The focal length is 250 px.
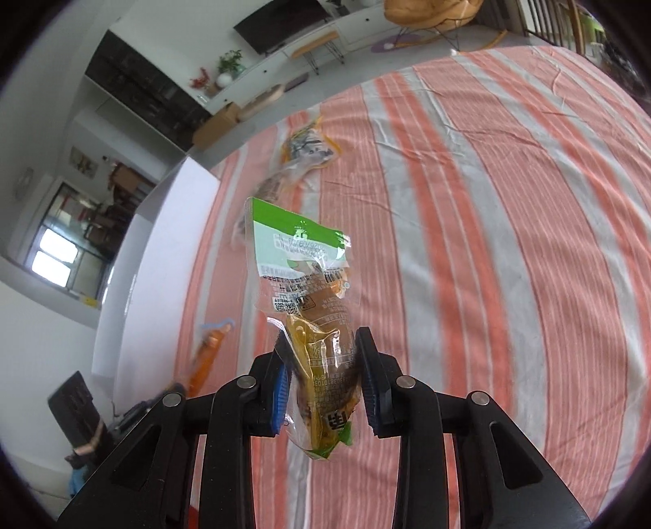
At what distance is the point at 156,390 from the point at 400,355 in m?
0.354

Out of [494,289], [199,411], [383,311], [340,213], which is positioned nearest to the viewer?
[199,411]

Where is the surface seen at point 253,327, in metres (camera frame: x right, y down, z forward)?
(-0.078, 0.065, 0.272)

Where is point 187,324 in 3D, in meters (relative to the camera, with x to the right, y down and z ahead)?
(-0.213, 0.088, 0.351)

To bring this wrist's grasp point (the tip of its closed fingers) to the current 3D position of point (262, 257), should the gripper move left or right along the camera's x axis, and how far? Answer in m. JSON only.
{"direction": "left", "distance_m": 0.028}

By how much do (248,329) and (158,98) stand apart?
11.587 ft

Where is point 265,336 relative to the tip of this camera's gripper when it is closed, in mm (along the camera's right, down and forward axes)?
(-62, 35, 128)

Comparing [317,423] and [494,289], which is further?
[494,289]

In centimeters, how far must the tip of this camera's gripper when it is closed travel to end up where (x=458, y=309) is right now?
10.9

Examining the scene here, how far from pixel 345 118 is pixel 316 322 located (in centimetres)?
35.6

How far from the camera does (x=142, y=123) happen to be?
112.15 inches

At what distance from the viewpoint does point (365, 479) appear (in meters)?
0.146

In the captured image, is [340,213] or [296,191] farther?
[296,191]

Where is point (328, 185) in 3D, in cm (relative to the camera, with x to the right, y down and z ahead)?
(0.7, -10.4, 30.0)

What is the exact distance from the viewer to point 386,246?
22.4 cm

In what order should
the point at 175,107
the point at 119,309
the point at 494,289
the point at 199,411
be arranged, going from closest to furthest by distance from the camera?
the point at 199,411 → the point at 494,289 → the point at 119,309 → the point at 175,107

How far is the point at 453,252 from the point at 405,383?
0.147 metres

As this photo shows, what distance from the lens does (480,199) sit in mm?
189

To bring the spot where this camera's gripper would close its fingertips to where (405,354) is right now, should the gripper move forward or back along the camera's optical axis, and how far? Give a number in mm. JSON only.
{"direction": "forward", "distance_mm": 48}

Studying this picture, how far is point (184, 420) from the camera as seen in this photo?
0.199ft

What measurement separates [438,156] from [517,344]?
7.91 inches

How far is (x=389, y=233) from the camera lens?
0.747 ft

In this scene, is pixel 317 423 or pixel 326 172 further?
pixel 326 172

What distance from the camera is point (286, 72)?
6.536 ft

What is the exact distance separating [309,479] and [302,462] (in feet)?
0.063

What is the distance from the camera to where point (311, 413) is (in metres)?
0.091

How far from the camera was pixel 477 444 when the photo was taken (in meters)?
0.046
